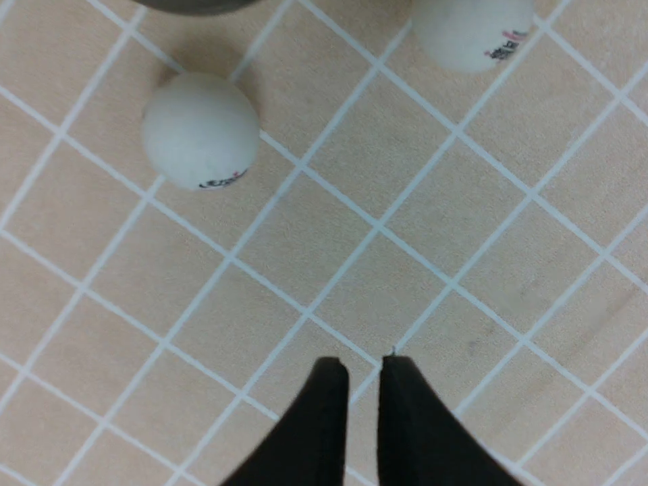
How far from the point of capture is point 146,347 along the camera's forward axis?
26.0 cm

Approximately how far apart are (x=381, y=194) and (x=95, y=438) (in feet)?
0.540

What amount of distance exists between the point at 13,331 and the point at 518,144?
0.219 meters

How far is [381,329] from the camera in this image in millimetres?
255

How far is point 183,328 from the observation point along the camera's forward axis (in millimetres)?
257

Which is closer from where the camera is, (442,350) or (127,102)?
(127,102)

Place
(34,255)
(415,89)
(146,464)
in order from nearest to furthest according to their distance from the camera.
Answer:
(415,89) < (34,255) < (146,464)

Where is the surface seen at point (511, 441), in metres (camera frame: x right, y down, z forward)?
(0.083, 0.088, 0.266)

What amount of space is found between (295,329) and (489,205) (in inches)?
3.71

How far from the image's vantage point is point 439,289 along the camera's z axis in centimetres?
24.9

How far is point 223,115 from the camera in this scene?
0.202 metres

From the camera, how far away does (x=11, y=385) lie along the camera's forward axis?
10.48 inches

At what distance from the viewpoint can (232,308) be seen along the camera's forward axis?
0.254 metres

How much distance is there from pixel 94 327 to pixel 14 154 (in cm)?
7.5

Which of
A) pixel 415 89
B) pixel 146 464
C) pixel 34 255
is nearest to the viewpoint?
pixel 415 89

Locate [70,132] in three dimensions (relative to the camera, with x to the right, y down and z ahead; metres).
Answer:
(-0.096, -0.042, 0.238)

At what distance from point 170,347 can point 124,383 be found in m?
0.027

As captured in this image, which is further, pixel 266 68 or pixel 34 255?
pixel 34 255

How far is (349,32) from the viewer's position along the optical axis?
22.5 cm

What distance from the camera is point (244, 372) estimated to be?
26.2cm

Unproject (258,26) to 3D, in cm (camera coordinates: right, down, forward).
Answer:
(-2.4, -7.9, 22.5)

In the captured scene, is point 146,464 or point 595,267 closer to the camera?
point 595,267

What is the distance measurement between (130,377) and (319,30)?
0.533 ft
